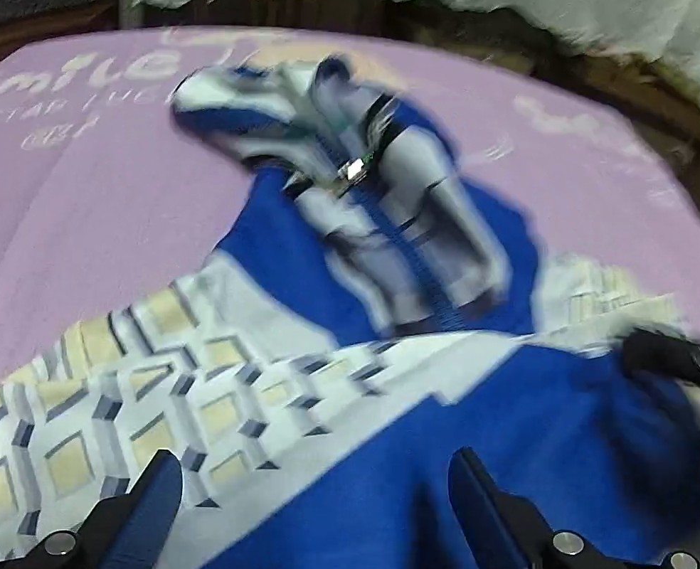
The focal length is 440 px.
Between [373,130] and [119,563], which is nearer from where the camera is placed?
[119,563]

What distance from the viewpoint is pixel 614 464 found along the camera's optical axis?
5.70 inches

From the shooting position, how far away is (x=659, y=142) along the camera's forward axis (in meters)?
1.122

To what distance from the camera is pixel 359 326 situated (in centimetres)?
17.6

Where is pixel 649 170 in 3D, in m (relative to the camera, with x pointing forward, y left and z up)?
(0.469, -0.396, 0.163)

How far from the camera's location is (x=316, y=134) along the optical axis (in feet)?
0.813

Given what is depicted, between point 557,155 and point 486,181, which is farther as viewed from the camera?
point 557,155

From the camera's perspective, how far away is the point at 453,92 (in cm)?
42.2

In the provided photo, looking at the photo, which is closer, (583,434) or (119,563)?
(119,563)

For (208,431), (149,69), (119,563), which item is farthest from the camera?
(149,69)

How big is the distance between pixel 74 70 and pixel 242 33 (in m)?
0.183

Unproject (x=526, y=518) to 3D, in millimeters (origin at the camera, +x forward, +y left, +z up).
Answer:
(79, -39, -49)

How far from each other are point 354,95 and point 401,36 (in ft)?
2.980

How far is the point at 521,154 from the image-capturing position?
0.366 meters

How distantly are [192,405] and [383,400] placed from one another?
63mm

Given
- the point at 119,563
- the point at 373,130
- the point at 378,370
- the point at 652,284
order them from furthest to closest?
the point at 652,284 > the point at 373,130 > the point at 378,370 > the point at 119,563

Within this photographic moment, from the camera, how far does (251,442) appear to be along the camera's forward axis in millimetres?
129

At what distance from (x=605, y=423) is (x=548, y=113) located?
0.437 m

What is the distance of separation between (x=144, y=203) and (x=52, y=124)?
145 mm

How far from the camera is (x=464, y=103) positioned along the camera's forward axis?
1.341ft

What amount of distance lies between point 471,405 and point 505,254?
89 mm

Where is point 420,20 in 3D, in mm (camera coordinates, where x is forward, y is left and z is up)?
(943, -185, 662)

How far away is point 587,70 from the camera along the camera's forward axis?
960 millimetres
